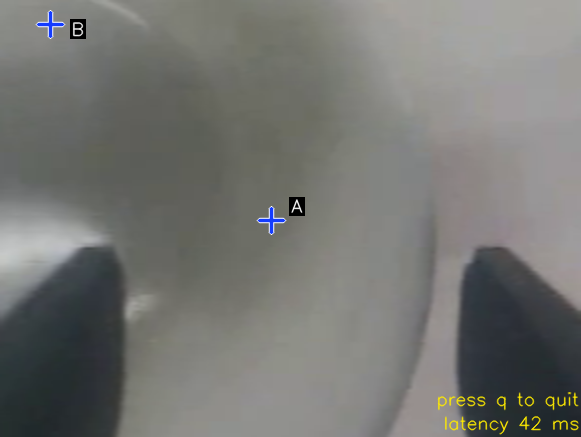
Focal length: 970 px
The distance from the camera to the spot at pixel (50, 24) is 17.7cm.
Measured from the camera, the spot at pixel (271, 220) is 18.0cm away.
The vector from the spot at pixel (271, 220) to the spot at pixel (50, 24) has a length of 5.4cm.
